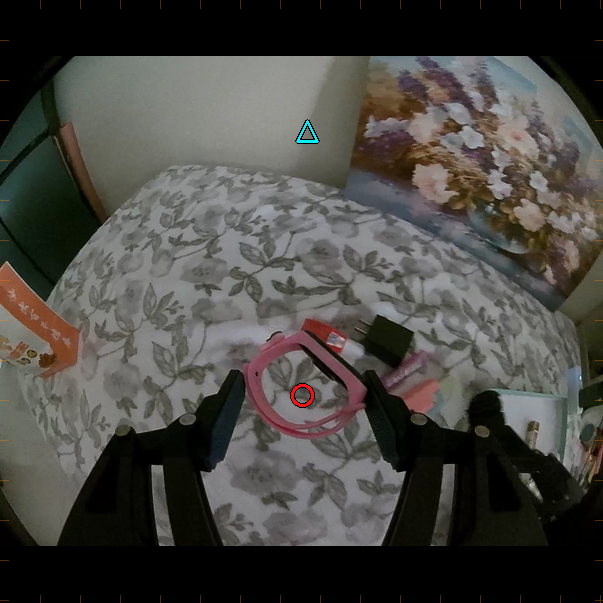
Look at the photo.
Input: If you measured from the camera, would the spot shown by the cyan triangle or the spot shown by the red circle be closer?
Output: spot shown by the red circle
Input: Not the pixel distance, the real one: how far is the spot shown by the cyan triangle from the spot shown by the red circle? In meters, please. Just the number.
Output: 0.477
